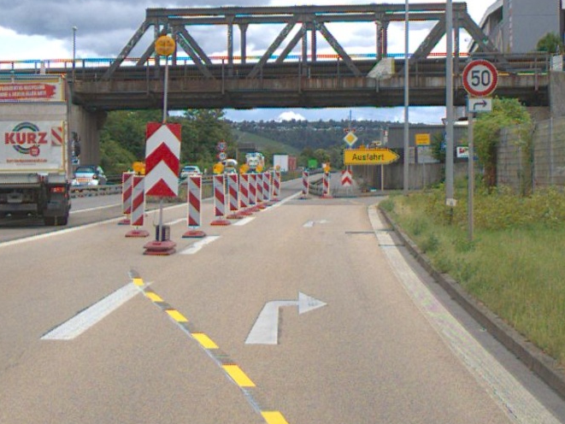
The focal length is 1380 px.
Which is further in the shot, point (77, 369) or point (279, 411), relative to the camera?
point (77, 369)

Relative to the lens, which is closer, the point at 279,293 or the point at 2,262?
the point at 279,293

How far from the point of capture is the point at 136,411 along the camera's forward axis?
8.71m

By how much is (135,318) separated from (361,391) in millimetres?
4795

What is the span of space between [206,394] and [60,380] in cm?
114

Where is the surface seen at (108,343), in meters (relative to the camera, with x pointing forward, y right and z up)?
(12.01, -1.51, -1.08)

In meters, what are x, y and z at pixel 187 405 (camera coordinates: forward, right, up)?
(8.91, -0.61, -1.19)

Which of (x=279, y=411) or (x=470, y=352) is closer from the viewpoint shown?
(x=279, y=411)

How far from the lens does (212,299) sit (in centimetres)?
1597

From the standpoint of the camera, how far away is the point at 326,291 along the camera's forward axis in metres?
17.1

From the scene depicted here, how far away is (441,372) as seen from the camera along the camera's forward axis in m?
10.6

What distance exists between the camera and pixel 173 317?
14.0 metres

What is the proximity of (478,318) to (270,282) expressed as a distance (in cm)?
470

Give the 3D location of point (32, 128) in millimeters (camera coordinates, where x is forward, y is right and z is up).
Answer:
(32436, -5879, 1868)

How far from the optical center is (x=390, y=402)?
923 cm

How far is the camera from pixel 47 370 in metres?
10.3

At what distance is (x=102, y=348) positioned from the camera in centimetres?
1164

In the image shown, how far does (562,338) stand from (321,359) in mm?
1914

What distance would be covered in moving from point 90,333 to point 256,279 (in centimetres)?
630

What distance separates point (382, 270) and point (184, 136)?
4.78 metres

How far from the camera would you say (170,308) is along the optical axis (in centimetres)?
1497

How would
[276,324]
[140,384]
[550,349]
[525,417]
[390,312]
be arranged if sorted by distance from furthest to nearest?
[390,312] → [276,324] → [550,349] → [140,384] → [525,417]

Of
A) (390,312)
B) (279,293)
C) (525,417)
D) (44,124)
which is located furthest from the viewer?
(44,124)
